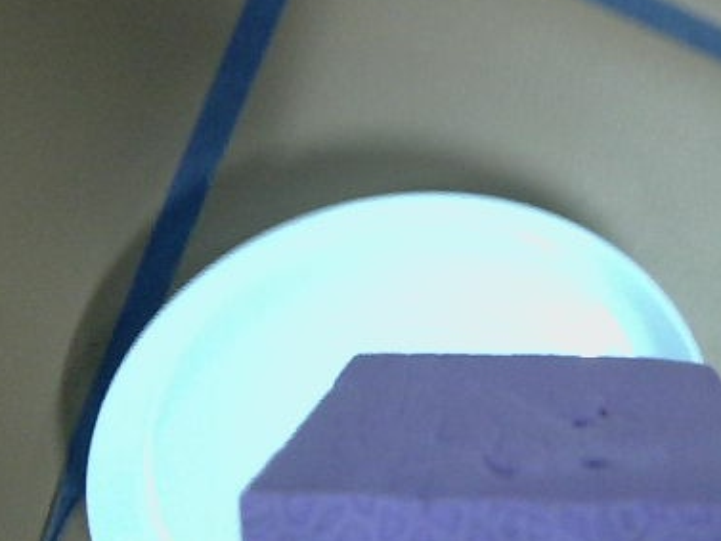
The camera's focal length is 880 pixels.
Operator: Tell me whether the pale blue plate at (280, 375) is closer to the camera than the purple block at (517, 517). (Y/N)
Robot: N
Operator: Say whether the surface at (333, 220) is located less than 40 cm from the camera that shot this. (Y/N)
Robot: Y
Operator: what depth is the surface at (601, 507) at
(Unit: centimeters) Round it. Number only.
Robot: 11
